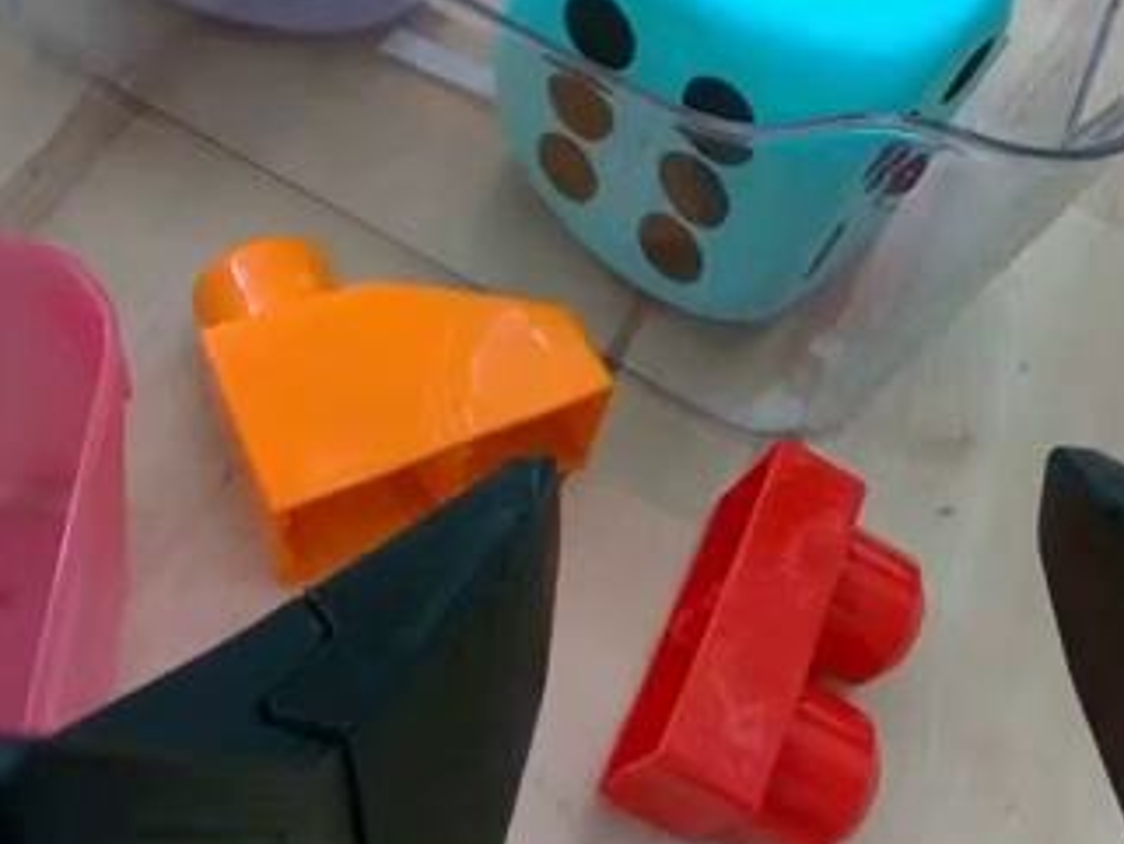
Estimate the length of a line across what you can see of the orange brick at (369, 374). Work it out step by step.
True size: about 5.9 cm
Endpoints: (227, 436), (539, 301)
Size in the image = sqrt((539 - 227)^2 + (436 - 301)^2) = 340 px
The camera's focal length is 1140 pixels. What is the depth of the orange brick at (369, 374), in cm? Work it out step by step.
Distance from the camera = focal length * true size / size in the image = 1140 * 5.9 / 340 = 19.8 cm
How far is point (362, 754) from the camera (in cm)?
6.1
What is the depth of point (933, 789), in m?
0.21
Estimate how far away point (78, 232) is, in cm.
23.2
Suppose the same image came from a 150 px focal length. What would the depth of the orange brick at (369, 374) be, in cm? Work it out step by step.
Distance from the camera = focal length * true size / size in the image = 150 * 5.9 / 340 = 2.6 cm
